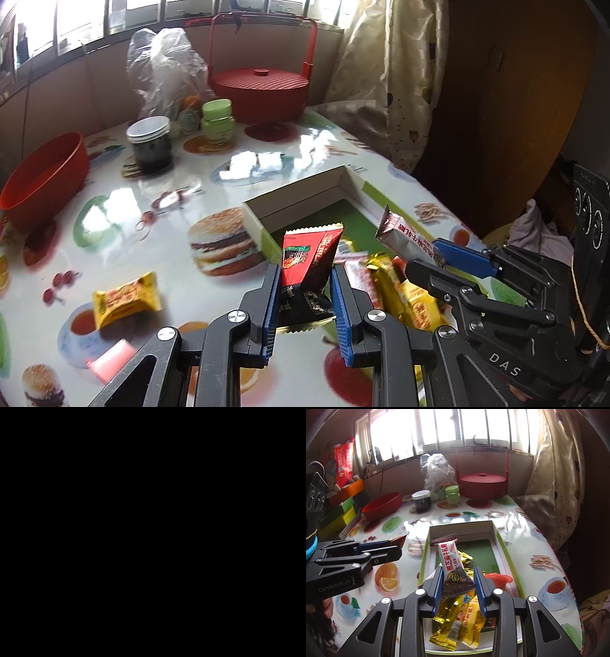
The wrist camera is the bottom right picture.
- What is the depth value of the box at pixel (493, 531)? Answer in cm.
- 25.6 cm
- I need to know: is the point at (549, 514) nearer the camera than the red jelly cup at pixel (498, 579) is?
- no
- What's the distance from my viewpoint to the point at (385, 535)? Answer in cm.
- 32.5 cm
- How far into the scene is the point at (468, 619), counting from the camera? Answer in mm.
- 123 mm
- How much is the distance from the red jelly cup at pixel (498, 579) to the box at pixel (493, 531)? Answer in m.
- 0.133 m
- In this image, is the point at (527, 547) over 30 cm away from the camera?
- no
